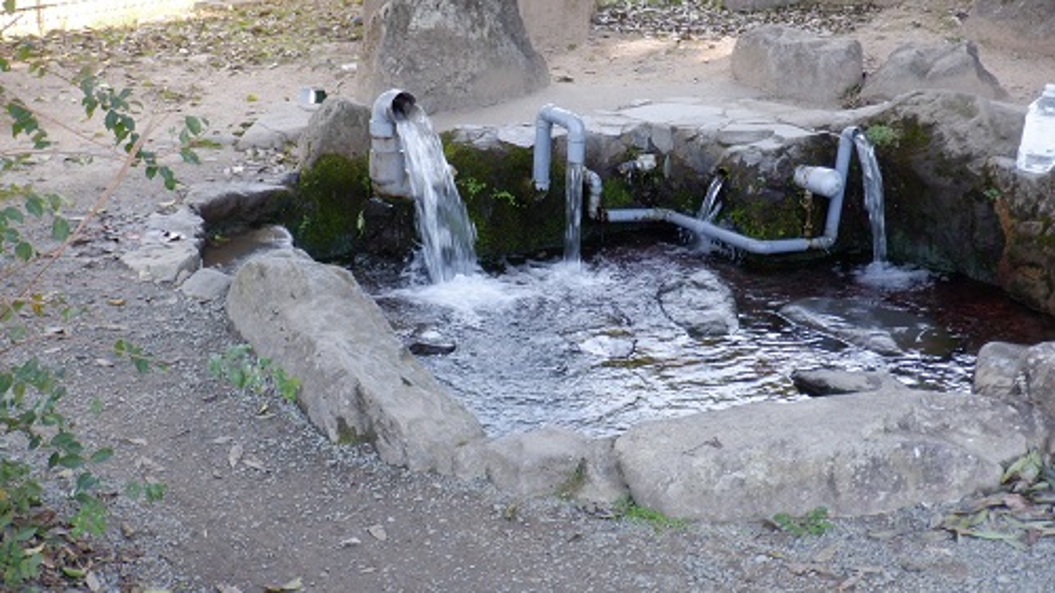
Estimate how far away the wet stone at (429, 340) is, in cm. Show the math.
Endpoints: (407, 343), (456, 343)
Actual size: about 23.9 cm
Size in pixels = 456 - 407 = 49 px
Focal length: about 1290 px
Distance = focal length * actual size / size in pixels = 1290 * 23.9 / 49 = 629.2 cm
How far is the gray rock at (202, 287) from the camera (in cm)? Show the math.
Endpoints: (181, 284), (229, 284)
Actual size: about 22.8 cm
Size in pixels = 229 - 181 = 48 px
Distance = focal length * actual size / size in pixels = 1290 * 22.8 / 48 = 612.8 cm
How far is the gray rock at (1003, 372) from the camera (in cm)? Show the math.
Endpoints: (1005, 342), (995, 397)
Actual size: about 21.6 cm
Size in pixels = sqrt((1005 - 995)^2 + (397 - 342)^2) = 56 px
Distance = focal length * actual size / size in pixels = 1290 * 21.6 / 56 = 497.6 cm
